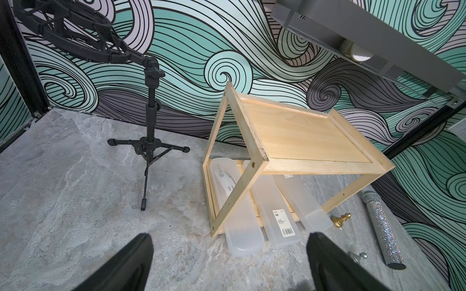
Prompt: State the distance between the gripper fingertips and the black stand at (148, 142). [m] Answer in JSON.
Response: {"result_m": 0.304}

